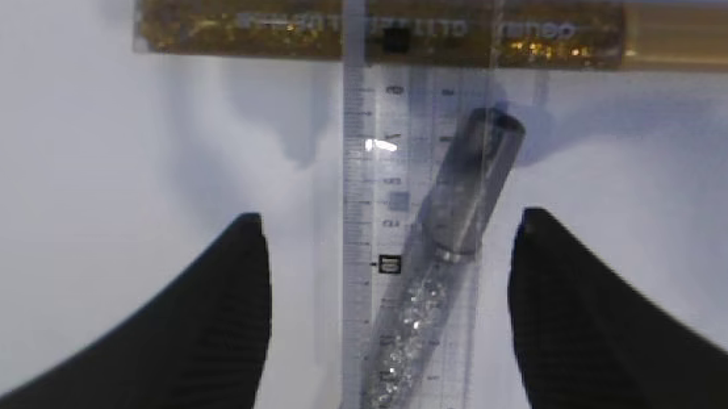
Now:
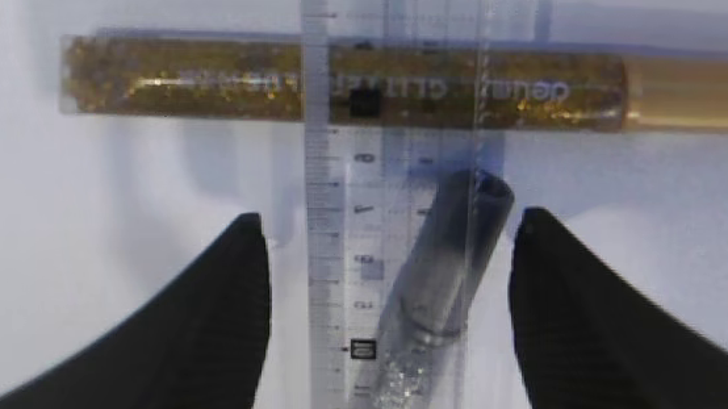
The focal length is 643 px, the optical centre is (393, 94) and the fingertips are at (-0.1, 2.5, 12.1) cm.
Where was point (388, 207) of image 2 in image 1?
[414, 134]
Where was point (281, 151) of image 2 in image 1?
[323, 82]
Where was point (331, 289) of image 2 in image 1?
[363, 209]
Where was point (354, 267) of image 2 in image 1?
[383, 188]
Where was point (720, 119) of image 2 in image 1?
[709, 55]
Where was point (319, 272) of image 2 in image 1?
[353, 194]
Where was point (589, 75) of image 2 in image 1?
[592, 17]
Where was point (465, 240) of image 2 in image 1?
[481, 171]
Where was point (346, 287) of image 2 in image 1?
[376, 206]
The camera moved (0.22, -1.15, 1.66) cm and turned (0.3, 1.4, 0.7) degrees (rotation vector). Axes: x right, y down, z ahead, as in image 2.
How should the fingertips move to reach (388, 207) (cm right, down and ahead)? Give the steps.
Same point in image 1: (414, 134)
Lens distortion: small
Corrected for the turn = (414, 134) rotated by (-0.3, -1.4, -0.7) degrees = (399, 137)
Parallax in y = 137 - 207 = -70 px
Pixels from centre = 137 - 94 = 43 px
Depth = (focal length * move down - pixels from centre * move ahead) / parallax = (643 * (-1.15) - 43 * 1.66) / (-70) = (-739.45 - 71.38) / (-70) = -810.83 / (-70) = 11.6 cm
Right of the camera = (x - centre x) * depth / focal length = (388 - 393) * 11.6 / 643 = -0.1 cm
Down from the camera = (y - centre y) * depth / focal length = (207 - 94) * 11.6 / 643 = 2.0 cm
From the fingertips = (right, down, depth) - fingertips = (-0.1, 2.0, 11.6) - (-0.1, 2.5, 12.1) = (0.0, -0.5, -0.5) cm
Between the fingers? yes
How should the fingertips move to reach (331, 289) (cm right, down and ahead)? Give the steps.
Same point in image 1: (363, 209)
Lens distortion: small
Corrected for the turn = (363, 209) rotated by (-0.3, -1.4, -0.7) degrees = (349, 213)
Parallax in y = 213 - 289 = -76 px
Pixels from centre = 213 - 94 = 119 px
Depth = (focal length * move down - pixels from centre * move ahead) / parallax = (643 * (-1.15) - 119 * 1.66) / (-76) = (-739.45 - 197.54) / (-76) = -936.99 / (-76) = 12.3 cm
Right of the camera = (x - centre x) * depth / focal length = (331 - 393) * 12.3 / 643 = -1.2 cm
Down from the camera = (y - centre y) * depth / focal length = (289 - 94) * 12.3 / 643 = 3.7 cm
From the fingertips = (right, down, depth) - fingertips = (-1.2, 3.7, 12.3) - (-0.1, 2.5, 12.1) = (-1.1, 1.2, 0.2) cm
Between the fingers? maybe
